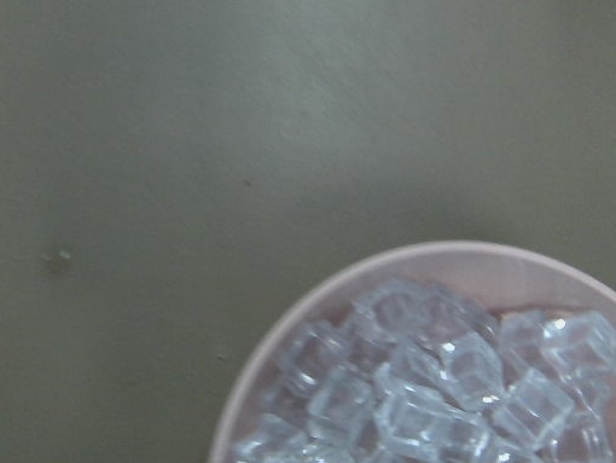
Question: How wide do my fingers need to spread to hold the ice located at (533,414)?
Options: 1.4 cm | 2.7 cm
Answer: 2.7 cm

